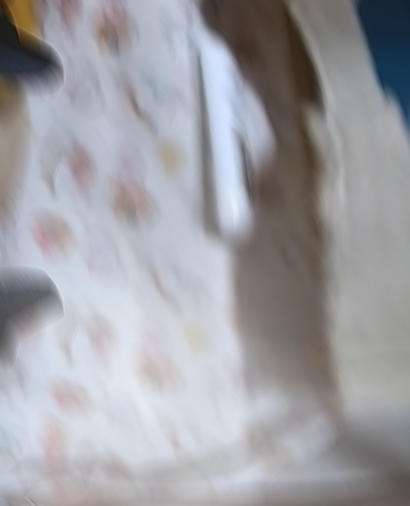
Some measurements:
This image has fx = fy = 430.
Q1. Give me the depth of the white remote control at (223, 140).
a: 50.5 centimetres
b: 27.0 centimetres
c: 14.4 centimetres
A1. b

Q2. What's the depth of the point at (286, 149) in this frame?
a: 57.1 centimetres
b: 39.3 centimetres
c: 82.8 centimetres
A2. b

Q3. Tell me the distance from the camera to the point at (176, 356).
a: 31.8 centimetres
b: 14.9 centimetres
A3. a

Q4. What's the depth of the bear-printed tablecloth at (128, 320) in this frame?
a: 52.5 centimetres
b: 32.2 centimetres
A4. b

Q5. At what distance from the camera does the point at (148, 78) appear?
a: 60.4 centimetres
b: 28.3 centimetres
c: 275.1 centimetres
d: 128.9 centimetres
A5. b

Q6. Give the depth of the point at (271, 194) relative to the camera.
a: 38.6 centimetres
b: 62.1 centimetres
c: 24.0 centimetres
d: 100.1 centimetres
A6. a

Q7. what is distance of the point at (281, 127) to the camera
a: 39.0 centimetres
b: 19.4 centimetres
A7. a

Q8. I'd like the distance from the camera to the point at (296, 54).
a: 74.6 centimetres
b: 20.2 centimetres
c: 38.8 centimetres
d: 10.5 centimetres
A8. c

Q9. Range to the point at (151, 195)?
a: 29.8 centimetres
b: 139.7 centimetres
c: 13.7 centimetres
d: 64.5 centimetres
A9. a

